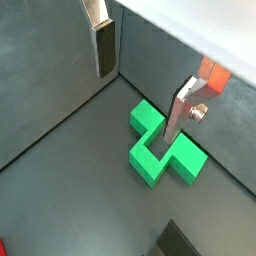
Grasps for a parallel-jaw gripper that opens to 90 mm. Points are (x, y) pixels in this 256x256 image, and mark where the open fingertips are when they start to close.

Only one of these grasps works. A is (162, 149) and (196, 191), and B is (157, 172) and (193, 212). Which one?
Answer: A

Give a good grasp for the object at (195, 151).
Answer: [[134, 182], [155, 153]]

